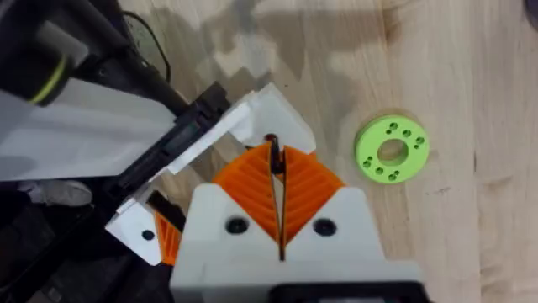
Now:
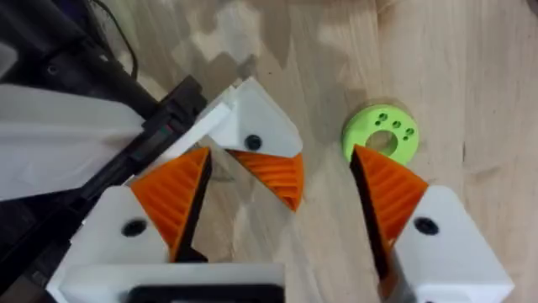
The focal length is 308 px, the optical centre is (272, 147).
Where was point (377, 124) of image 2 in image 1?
[387, 132]
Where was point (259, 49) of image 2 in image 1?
[276, 64]
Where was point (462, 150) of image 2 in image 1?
[473, 160]
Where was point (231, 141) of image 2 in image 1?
[251, 139]
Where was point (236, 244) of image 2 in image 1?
hidden
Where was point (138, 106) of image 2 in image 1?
[171, 105]
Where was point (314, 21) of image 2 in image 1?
[327, 38]
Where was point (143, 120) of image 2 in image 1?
[174, 117]
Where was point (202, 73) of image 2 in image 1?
[225, 83]
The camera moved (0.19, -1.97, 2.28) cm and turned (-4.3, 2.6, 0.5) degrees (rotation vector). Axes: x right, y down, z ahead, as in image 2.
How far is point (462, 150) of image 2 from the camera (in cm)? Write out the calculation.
Match in image 1: (473, 160)
Lens distortion: small
Corrected for the turn = (473, 160) rotated by (4.3, -2.6, -0.5) degrees = (454, 135)
Disparity in y = 135 − 150 = -15 px
Pixels from centre = 135 − 147 = -12 px
Depth = (focal length × move down − pixels from centre × move ahead) / disparity = (308 × (-1.97) − (-12) × 2.28) / (-15) = (-606.76 − (-27.36)) / (-15) = -579.4 / (-15) = 38.6 cm
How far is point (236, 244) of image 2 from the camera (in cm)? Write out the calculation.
Match in image 1: hidden, so can't triangulate
Estimated depth ≈ 46.5 cm
